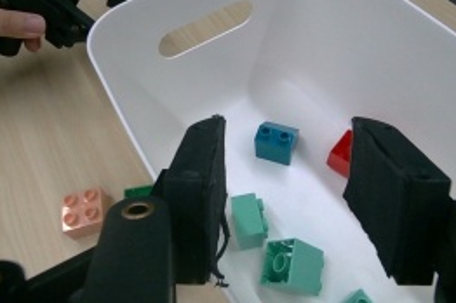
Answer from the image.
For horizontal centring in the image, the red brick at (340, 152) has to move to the left.
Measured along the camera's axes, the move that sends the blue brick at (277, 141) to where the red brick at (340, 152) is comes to 5.2 centimetres right, 0.9 centimetres down and 0.1 centimetres back.
